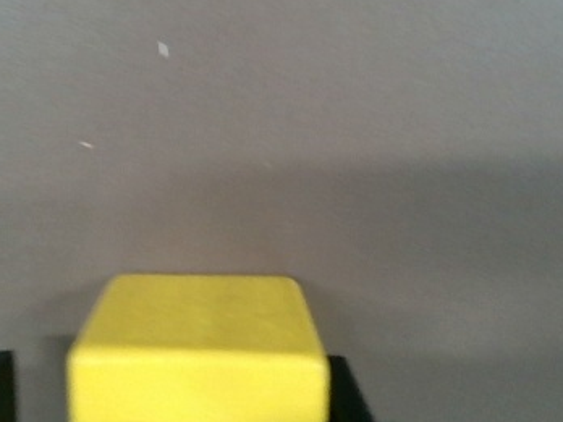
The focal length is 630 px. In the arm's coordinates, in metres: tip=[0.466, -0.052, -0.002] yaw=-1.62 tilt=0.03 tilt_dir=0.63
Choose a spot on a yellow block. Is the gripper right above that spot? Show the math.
Yellow block: at (198, 375)
Where the gripper would land: (169, 380)
Offset right in the picture ≈ 0.009 m
Offset up in the picture ≈ 0.021 m
Picture right, in the arm's axes = (cos(yaw), sin(yaw)) = (cos(-1.62), sin(-1.62)) = (-0.049, -0.999)
Picture up, in the arm's axes = (-sin(yaw), cos(yaw)) = (0.999, -0.049)
Move = offset right * picture right + offset up * picture up = 0.009 * (-0.049, -0.999) + 0.021 * (0.999, -0.049) = (0.021, -0.010) m
Goal = tip + move = (0.466, -0.052) + (0.021, -0.010) = (0.487, -0.062) m
Length of the move = sqrt(0.021^2 + (-0.010)^2) = 0.023 m
Lined up (within 0.02 m)? 0.023 >= 0.02, so no
